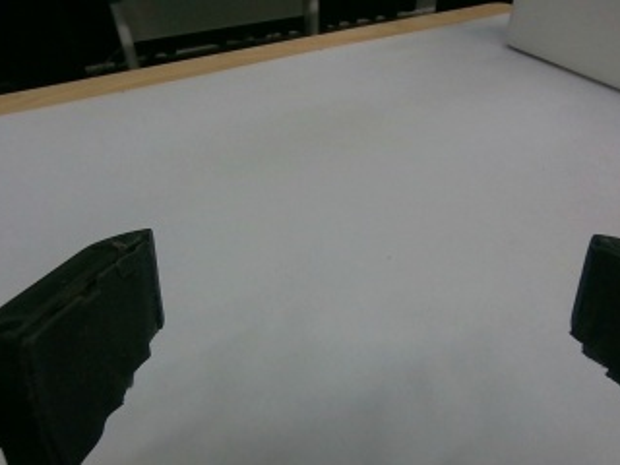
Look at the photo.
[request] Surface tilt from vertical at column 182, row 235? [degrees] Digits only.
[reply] 90
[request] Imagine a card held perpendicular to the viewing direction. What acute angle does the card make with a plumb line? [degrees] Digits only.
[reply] 43
